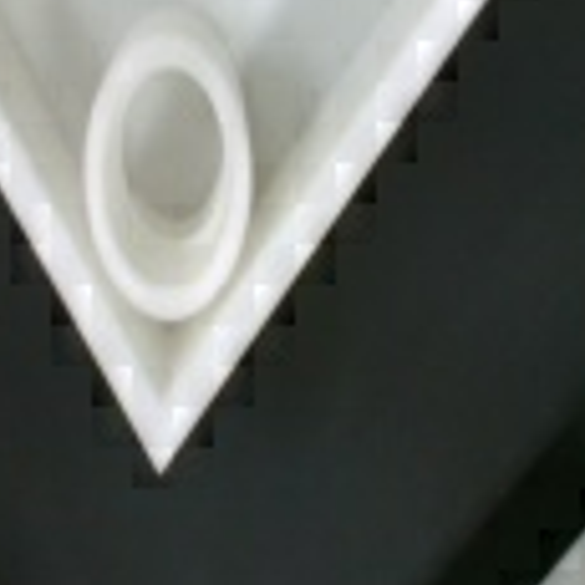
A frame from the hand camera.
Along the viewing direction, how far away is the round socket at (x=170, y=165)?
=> ~7.2 inches
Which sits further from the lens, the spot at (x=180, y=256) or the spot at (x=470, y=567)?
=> the spot at (x=470, y=567)
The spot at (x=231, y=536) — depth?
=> ~7.9 inches
